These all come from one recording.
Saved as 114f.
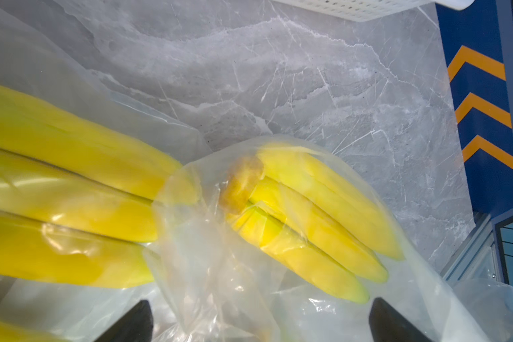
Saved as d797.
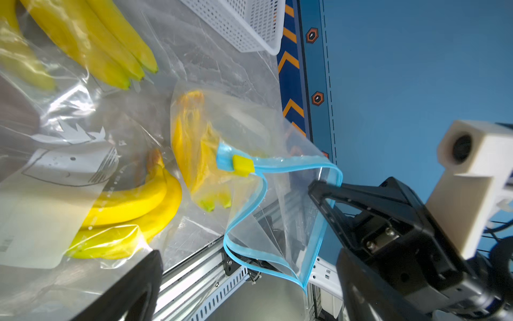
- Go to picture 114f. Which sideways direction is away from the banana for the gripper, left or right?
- right
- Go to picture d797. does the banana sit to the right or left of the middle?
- left
